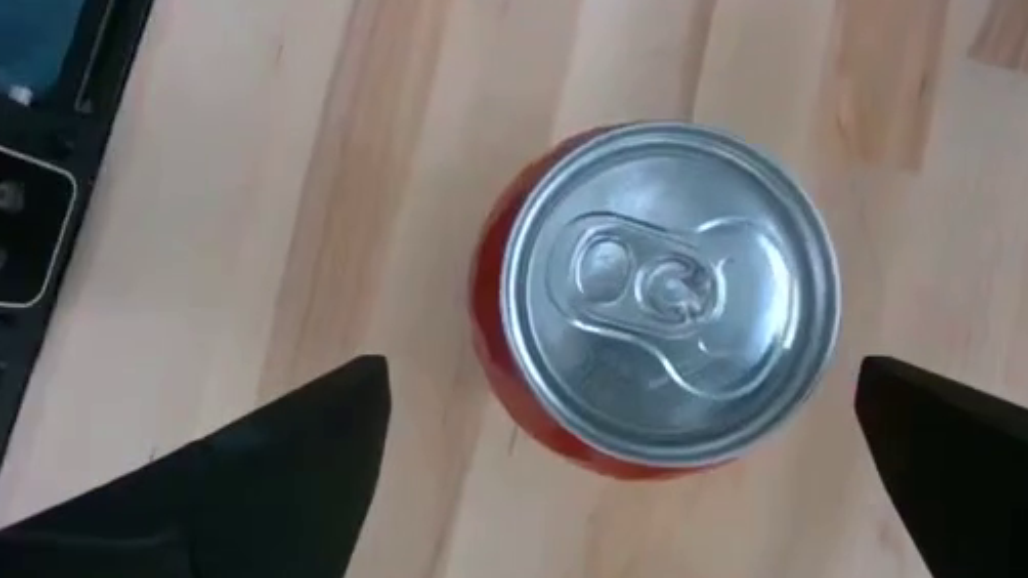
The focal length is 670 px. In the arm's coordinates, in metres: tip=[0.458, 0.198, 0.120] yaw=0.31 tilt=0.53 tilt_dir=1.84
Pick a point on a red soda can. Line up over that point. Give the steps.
Red soda can: at (660, 304)
Going straight down, the gripper lands at: (642, 389)
Error right in the picture ≈ 0.002 m
Error up in the picture ≈ 0.014 m
Picture right, in the arm's axes = (cos(yaw), sin(yaw)) = (cos(0.31), sin(0.31)) = (0.952, 0.305)
Picture up, in the arm's axes = (-sin(yaw), cos(yaw)) = (-0.305, 0.952)
Move = error right × picture right + error up × picture up = 0.002 × (0.952, 0.305) + 0.014 × (-0.305, 0.952) = (-0.002, 0.014) m
Goal = tip + move = (0.458, 0.198) + (-0.002, 0.014) = (0.456, 0.212) m
Distance to move = √((-0.002)² + 0.014²) = 0.014 m
Lined up before the move (within 0.02 m)? 0.014 < 0.02, so yes
